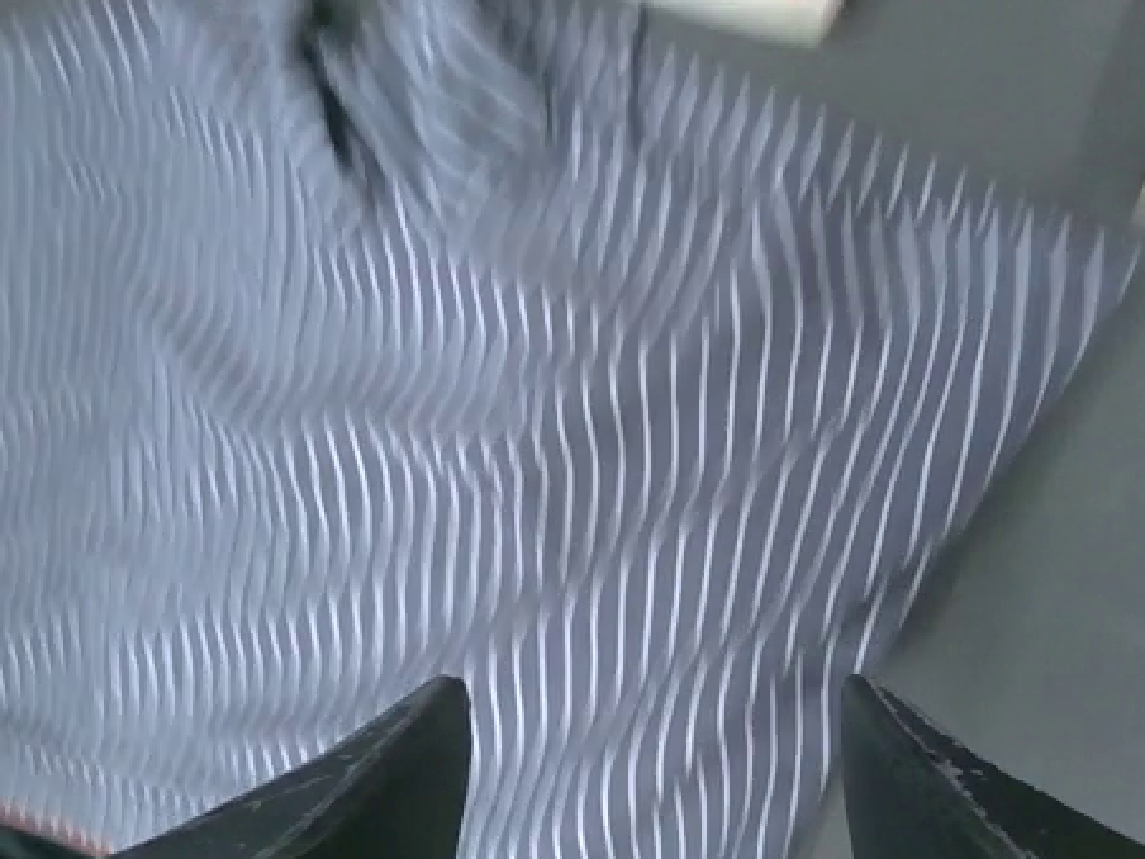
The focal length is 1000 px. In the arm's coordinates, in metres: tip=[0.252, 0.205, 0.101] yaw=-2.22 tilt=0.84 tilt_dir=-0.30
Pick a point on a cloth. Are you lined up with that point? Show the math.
Cloth: at (485, 343)
Spot straight below the gripper: (791, 613)
Gap right in the picture ≈ -0.078 m
Gap up in the picture ≈ 0.064 m
Picture right, in the arm's axes = (cos(yaw), sin(yaw)) = (cos(-2.22), sin(-2.22)) = (-0.605, -0.797)
Picture up, in the arm's axes = (-sin(yaw), cos(yaw)) = (0.797, -0.605)
Move = gap right · picture right + gap up · picture up = -0.078 · (-0.605, -0.797) + 0.064 · (0.797, -0.605) = (0.098, 0.023) m
New position = tip + move = (0.252, 0.205) + (0.098, 0.023) = (0.350, 0.228) m
Length of the move = √(0.098² + 0.023²) = 0.101 m
Lined up (within 0.02 m)? 0.101 ≥ 0.02, so no
